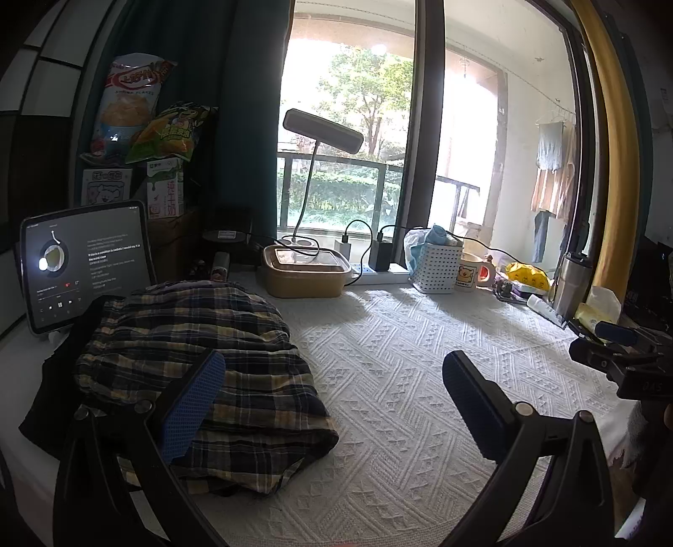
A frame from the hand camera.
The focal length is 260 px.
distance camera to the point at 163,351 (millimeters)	188
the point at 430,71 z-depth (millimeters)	493
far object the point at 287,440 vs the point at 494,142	point at 494,142
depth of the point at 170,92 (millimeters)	398
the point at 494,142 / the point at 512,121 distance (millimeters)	293
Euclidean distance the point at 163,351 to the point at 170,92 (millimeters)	592
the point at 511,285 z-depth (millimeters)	530
